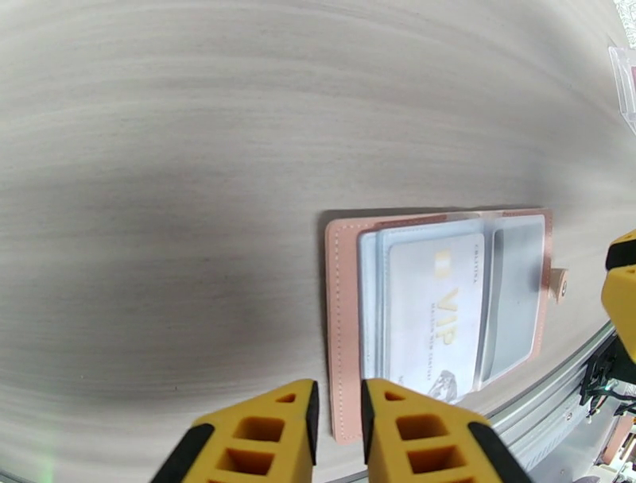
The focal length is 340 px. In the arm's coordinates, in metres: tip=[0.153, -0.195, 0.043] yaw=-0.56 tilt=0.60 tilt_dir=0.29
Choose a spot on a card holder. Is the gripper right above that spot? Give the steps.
Card holder: pixel (344, 318)
Where the gripper would land: (294, 353)
Gap right in the picture ≈ 0.020 m
Gap up in the picture ≈ 0.014 m
Picture right, in the arm's axes = (cos(yaw), sin(yaw)) = (cos(-0.56), sin(-0.56)) = (0.847, -0.531)
Picture up, in the arm's axes = (-sin(yaw), cos(yaw)) = (0.531, 0.847)
Move = gap right × picture right + gap up × picture up = 0.020 × (0.847, -0.531) + 0.014 × (0.531, 0.847) = (0.024, 0.001) m
Target = tip + move = (0.153, -0.195) + (0.024, 0.001) = (0.177, -0.194) m
Distance to move = √(0.024² + 0.001²) = 0.024 m
Lined up (within 0.02 m)? 0.024 ≥ 0.02, so no
